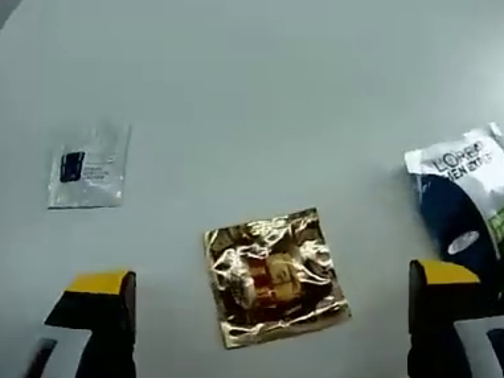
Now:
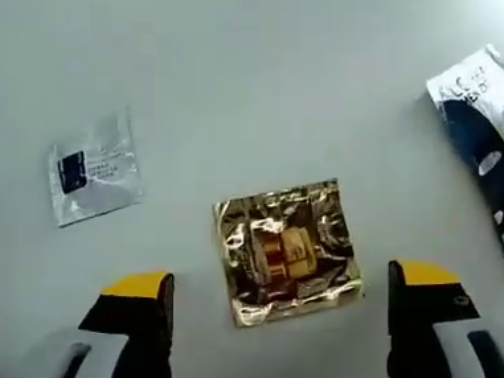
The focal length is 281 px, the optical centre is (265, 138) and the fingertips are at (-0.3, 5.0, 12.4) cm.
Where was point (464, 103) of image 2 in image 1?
[447, 179]
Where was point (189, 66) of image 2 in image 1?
[193, 101]
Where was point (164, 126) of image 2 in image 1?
[156, 148]
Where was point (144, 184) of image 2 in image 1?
[127, 192]
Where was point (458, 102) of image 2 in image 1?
[439, 177]
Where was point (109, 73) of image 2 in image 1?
[125, 92]
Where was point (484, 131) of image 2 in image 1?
[463, 209]
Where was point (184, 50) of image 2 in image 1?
[193, 87]
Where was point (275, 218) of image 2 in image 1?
[260, 244]
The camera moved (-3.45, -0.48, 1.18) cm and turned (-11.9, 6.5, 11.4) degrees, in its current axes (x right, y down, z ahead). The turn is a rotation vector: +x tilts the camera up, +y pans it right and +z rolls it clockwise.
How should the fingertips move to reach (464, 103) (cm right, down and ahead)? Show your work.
Match in image 1: (447, 179)
Lens distortion: too large to triangulate
Depth by eye ≈ 15.0 cm
Right of the camera ≈ 13.2 cm
Down from the camera ≈ -2.3 cm
From the fingertips = (right, down, depth) - fingertips = (13.2, -2.3, 15.0) - (-0.3, 5.0, 12.4) = (13.5, -7.3, 2.6) cm
Between the fingers? no
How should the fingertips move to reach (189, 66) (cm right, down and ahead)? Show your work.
Match in image 1: (193, 101)
Lens distortion: small
Corrected for the turn = (193, 101) rotated by (11.9, -6.5, -11.4) degrees = (141, 57)
Shift in x = 141 - 189 = -48 px
Pixels from centre = 141 - 265 = -124 px
Depth = (focal length × move right - pixels from centre × move ahead) / shift = (281 × (-3.45) - (-124) × 1.18) / (-48) = (-969.45 - (-146.32)) / (-48) = -823.13 / (-48) = 17.1 cm
Right of the camera ≈ -4.8 cm
Down from the camera ≈ -4.6 cm
From the fingertips = (right, down, depth) - fingertips = (-4.8, -4.6, 17.1) - (-0.3, 5.0, 12.4) = (-4.5, -9.6, 4.7) cm
Between the fingers? no
